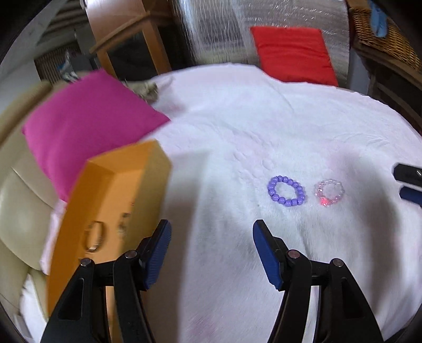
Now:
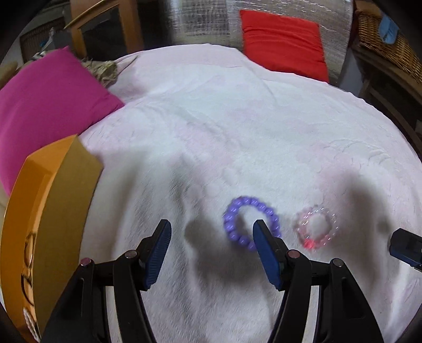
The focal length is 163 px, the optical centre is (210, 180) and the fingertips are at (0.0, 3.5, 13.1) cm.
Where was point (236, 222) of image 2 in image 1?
[275, 190]
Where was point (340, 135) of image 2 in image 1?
[343, 130]
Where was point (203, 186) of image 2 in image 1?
[251, 171]
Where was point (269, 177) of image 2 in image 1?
[293, 163]
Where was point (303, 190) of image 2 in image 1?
[317, 170]
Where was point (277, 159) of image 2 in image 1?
[297, 151]
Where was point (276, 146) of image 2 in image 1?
[296, 143]
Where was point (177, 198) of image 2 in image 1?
[236, 179]
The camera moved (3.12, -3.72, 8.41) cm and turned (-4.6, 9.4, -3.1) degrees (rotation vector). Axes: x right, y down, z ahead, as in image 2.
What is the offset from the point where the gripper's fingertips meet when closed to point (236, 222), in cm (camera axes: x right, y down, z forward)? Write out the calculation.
Same point in image 1: (275, 190)
Lens distortion: small
With the camera's turn undone = (275, 190) rotated by (4.6, -9.4, 3.1) degrees = (245, 179)
Disparity in y = 179 - 222 = -43 px
Pixels from centre = 179 - 180 = -1 px
Depth = (focal length * move down - pixels from centre * move ahead) / disparity = (163 * (-3.72) - (-1) * 8.41) / (-43) = (-606.36 - (-8.41)) / (-43) = -597.95 / (-43) = 13.9 cm
Right of the camera = (x - centre x) * depth / focal length = (236 - 210) * 13.9 / 163 = 2.2 cm
Down from the camera = (y - centre y) * depth / focal length = (222 - 180) * 13.9 / 163 = 3.6 cm
From the fingertips = (right, down, depth) - fingertips = (2.2, 3.6, 13.9) - (0.0, 3.5, 13.1) = (2.2, 0.1, 0.8) cm
Would the fingertips close on that exact spot? maybe
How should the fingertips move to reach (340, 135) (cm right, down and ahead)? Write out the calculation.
Same point in image 1: (343, 130)
Lens distortion: too large to triangulate
Estimated depth ≈ 19.9 cm
Right of the camera ≈ 21.8 cm
Down from the camera ≈ -7.7 cm
From the fingertips = (right, down, depth) - fingertips = (21.8, -7.7, 19.9) - (0.0, 3.5, 13.1) = (21.8, -11.2, 6.8) cm
Would the fingertips close on that exact spot? no
